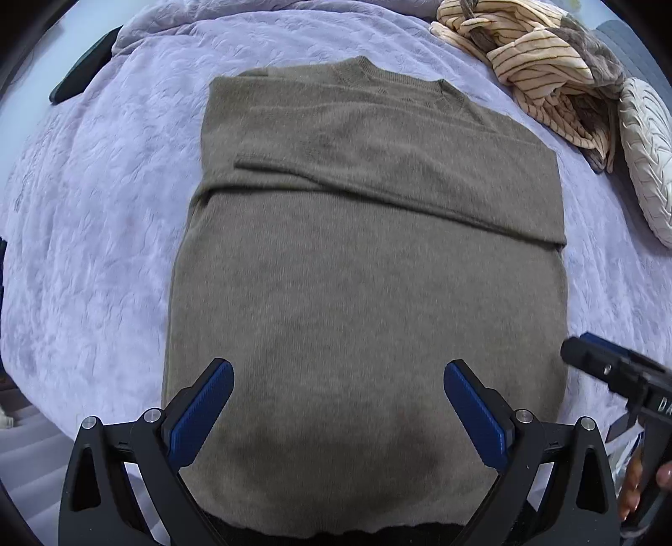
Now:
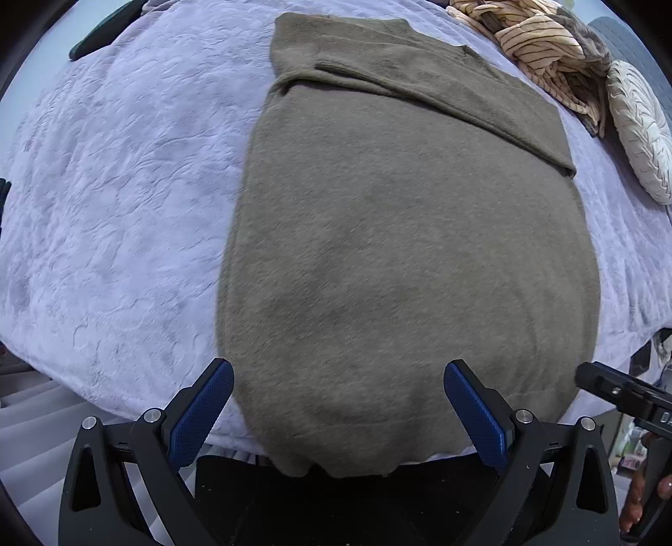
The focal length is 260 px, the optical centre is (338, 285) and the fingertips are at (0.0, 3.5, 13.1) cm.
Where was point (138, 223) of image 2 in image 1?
[105, 341]
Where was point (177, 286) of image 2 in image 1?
[137, 406]
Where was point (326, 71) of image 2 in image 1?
[247, 169]
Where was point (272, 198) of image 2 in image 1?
[190, 349]
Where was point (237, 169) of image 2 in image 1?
[166, 306]
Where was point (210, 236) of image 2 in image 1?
[153, 369]
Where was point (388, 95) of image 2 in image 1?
[318, 190]
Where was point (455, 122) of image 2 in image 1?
[400, 217]
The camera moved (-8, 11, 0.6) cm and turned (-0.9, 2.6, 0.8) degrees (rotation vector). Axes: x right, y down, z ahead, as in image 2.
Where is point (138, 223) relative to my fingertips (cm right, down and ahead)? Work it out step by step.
Same point in image 1: (105, 341)
Lens distortion: too large to triangulate
Depth by eye ≈ 16.0 cm
Right of the camera ≈ -16.2 cm
Down from the camera ≈ -5.0 cm
Offset = (right, down, depth) - fingertips = (-16.2, -5.0, 16.0) - (0.0, 3.5, 13.1) = (-16.2, -8.5, 2.9) cm
Between the fingers? no
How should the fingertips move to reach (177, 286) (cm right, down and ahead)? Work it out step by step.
Same point in image 1: (137, 406)
Lens distortion: too large to triangulate
Depth by eye ≈ 15.7 cm
Right of the camera ≈ -11.3 cm
Down from the camera ≈ 0.0 cm
Offset = (right, down, depth) - fingertips = (-11.3, 0.0, 15.7) - (0.0, 3.5, 13.1) = (-11.3, -3.5, 2.6) cm
Between the fingers? no
